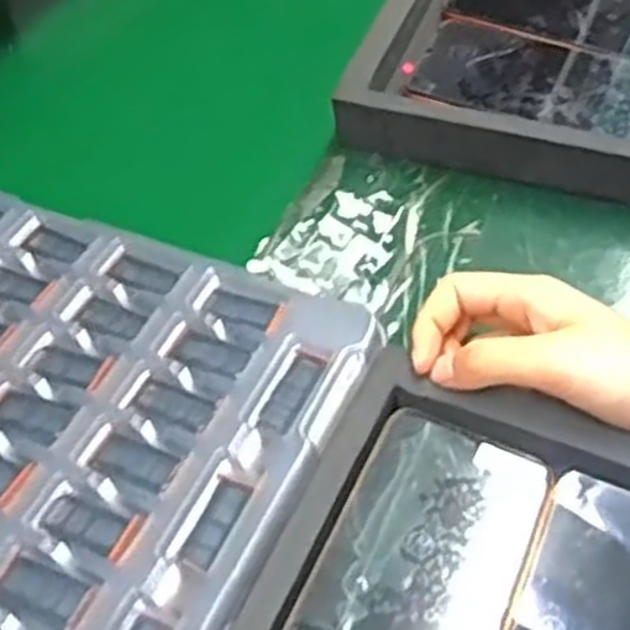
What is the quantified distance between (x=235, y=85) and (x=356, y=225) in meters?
1.799

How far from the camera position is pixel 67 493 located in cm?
40.3

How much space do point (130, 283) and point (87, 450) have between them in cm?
8.9

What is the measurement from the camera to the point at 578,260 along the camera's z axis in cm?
48.5

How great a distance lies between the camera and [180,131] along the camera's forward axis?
2.181 m

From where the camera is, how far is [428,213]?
1.693 ft

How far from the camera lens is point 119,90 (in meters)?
2.021

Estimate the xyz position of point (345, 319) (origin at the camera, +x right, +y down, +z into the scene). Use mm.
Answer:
(15, 0, 427)

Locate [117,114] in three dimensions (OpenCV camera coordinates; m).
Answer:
(-0.439, -0.461, 2.074)

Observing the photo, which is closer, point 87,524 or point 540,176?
point 87,524

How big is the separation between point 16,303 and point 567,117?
31.1cm

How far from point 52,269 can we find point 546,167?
0.886 feet

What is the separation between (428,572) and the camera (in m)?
0.377

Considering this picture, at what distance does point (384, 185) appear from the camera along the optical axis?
1.741ft

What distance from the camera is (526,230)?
1.641ft

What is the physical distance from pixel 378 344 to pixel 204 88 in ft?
6.084

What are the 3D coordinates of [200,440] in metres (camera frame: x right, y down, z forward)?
(-0.046, 0.049, 0.406)

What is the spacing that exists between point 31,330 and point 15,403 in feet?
0.119

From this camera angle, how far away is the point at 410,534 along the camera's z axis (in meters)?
0.386
